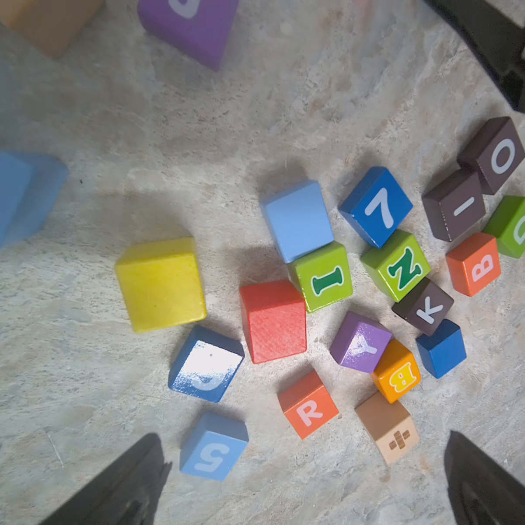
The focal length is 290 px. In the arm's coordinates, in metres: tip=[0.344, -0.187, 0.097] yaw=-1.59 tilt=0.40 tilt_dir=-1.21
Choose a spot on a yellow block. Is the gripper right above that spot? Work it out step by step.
Yellow block: pixel (156, 268)
Spot straight below the gripper: (264, 351)
Error right in the picture: about -0.041 m
Error up in the picture: about 0.044 m
Picture right, in the arm's axes = (cos(yaw), sin(yaw)) = (cos(-1.59), sin(-1.59)) = (-0.019, -1.000)
Picture up, in the arm's axes = (-sin(yaw), cos(yaw)) = (1.000, -0.019)
Move = error right * picture right + error up * picture up = -0.041 * (-0.019, -1.000) + 0.044 * (1.000, -0.019) = (0.045, 0.040) m
Goal = tip + move = (0.344, -0.187) + (0.045, 0.040) = (0.389, -0.147) m
Length of the move = sqrt(0.045^2 + 0.040^2) = 0.060 m
Lined up (within 0.02 m)? 0.060 >= 0.02, so no
